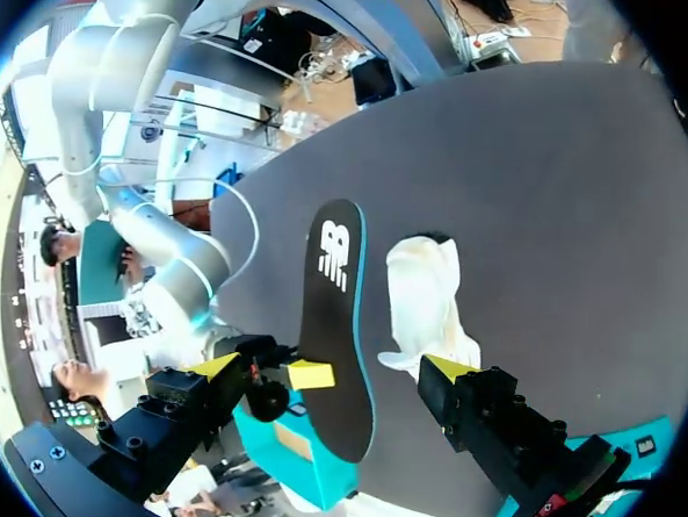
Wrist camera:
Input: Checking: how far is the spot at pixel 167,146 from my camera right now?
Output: About 168.2 centimetres
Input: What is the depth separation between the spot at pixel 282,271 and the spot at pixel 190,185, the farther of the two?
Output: About 259.4 centimetres
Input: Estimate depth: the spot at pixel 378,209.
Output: About 43.8 centimetres
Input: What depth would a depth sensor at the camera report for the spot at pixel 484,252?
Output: About 32.6 centimetres
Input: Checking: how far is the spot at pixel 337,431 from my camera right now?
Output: About 19.6 centimetres
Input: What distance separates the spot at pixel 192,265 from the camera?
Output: About 33.5 centimetres
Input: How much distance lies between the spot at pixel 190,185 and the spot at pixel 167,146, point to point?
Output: About 171.0 centimetres
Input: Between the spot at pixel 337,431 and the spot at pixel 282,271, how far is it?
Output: About 46.4 centimetres
